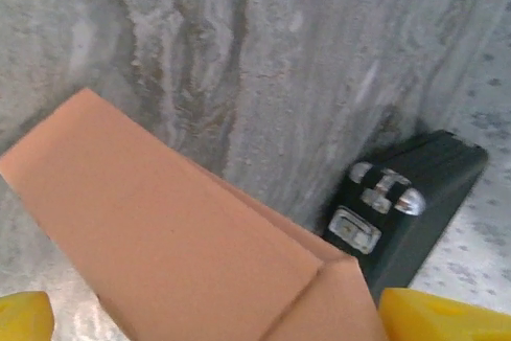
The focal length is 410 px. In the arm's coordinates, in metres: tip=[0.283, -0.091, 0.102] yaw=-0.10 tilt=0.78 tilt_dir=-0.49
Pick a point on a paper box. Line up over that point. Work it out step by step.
Paper box: at (248, 310)
Spot straight below the gripper: (211, 310)
Error right in the picture: about 0.006 m
Error up in the picture: about 0.001 m
Picture right, in the arm's axes = (cos(yaw), sin(yaw)) = (cos(-0.10), sin(-0.10)) = (0.995, -0.100)
Picture up, in the arm's axes = (-sin(yaw), cos(yaw)) = (0.100, 0.995)
Move = error right * picture right + error up * picture up = 0.006 * (0.995, -0.100) + 0.001 * (0.100, 0.995) = (0.006, 0.000) m
New position = tip + move = (0.283, -0.091) + (0.006, 0.000) = (0.289, -0.091) m
Length of the move = sqrt(0.006^2 + 0.000^2) = 0.006 m
Lined up to begin with (within 0.02 m)? 0.006 < 0.02, so yes
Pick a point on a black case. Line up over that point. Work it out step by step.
Black case: at (396, 202)
Spot straight below the gripper: (211, 310)
Error right in the picture: about 0.224 m
Error up in the picture: about -0.153 m (as if seen from straight overhead; perspective puts the point's pixel above the landing spot)
Picture right, in the arm's axes = (cos(yaw), sin(yaw)) = (cos(-0.10), sin(-0.10)) = (0.995, -0.100)
Picture up, in the arm's axes = (-sin(yaw), cos(yaw)) = (0.100, 0.995)
Move = error right * picture right + error up * picture up = 0.224 * (0.995, -0.100) + (-0.153) * (0.100, 0.995) = (0.208, -0.175) m
New position = tip + move = (0.283, -0.091) + (0.208, -0.175) = (0.491, -0.266) m
Length of the move = sqrt(0.208^2 + (-0.175)^2) = 0.272 m
Lined up to begin with (within 0.02 m)? 0.272 >= 0.02, so no
